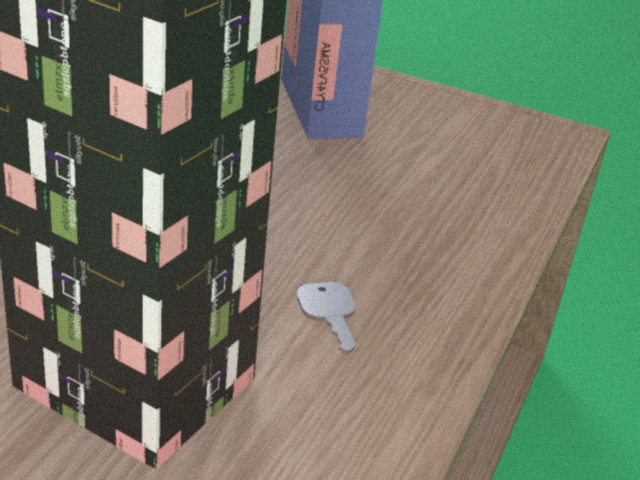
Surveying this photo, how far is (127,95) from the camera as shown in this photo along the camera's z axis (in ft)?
1.00

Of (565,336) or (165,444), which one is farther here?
(565,336)

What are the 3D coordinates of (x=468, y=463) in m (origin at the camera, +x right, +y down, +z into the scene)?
(0.102, 0.154, 0.679)

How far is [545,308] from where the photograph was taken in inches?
30.05

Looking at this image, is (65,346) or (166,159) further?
(65,346)

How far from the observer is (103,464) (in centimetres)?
38.7

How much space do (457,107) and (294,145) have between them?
0.14 metres

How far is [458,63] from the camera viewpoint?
1.28 meters

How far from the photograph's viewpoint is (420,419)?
0.43 m

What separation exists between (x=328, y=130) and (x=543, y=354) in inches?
11.12

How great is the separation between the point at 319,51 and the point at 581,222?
24.6 centimetres

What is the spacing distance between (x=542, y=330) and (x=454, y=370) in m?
0.34

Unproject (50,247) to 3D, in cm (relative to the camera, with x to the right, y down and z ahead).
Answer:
(-9.8, 0.3, 36.0)

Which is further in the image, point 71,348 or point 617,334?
point 617,334

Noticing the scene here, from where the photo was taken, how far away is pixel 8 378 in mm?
421

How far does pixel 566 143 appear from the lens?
662 mm

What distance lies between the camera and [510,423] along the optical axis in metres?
0.72
